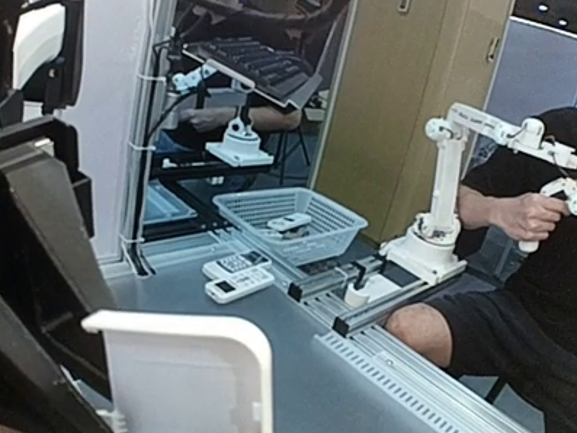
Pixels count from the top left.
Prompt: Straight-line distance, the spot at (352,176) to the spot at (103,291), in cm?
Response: roughly 294 cm

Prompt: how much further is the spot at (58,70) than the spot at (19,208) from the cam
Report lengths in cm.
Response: roughly 31 cm

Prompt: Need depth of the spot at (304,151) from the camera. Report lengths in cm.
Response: roughly 364 cm

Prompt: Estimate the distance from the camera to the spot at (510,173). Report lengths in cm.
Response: roughly 96 cm

